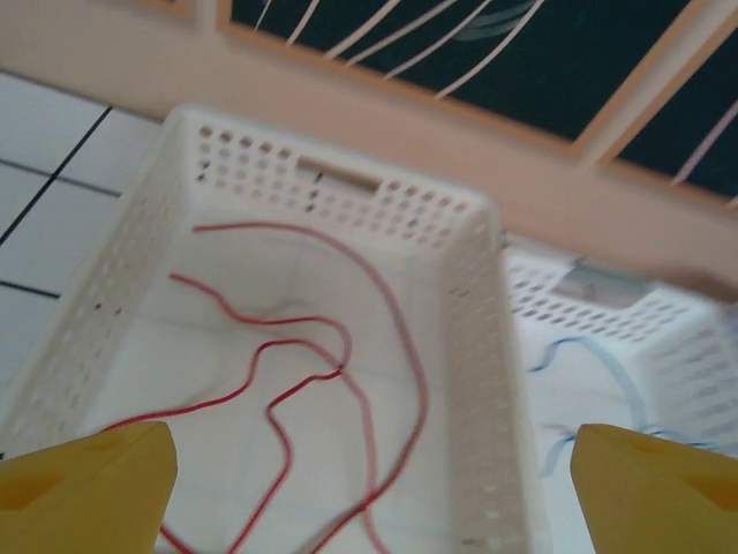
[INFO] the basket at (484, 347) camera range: 316mm
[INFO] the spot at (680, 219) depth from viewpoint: 462mm
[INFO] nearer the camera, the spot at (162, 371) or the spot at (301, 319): the spot at (162, 371)
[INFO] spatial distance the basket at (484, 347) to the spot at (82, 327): 246mm
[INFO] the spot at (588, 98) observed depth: 373mm
